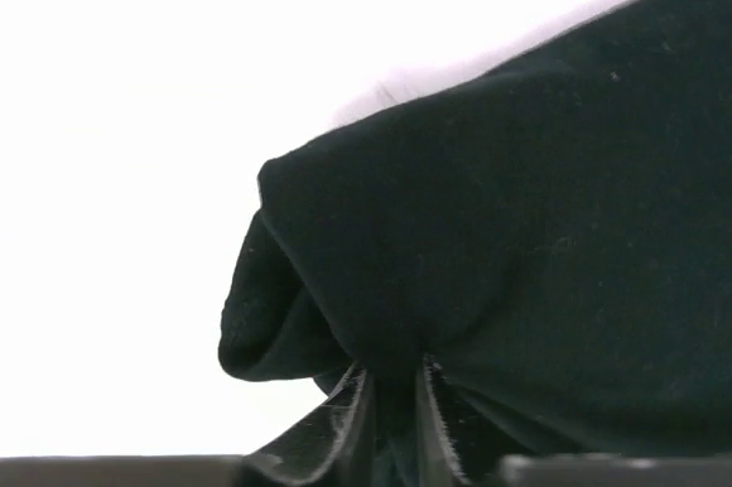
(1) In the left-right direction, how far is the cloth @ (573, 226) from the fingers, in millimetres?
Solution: Right by 48 millimetres.
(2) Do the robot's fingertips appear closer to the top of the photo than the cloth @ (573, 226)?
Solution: No.
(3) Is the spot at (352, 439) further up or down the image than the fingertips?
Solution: Down.
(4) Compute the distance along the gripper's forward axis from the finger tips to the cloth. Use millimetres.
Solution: 18 millimetres.
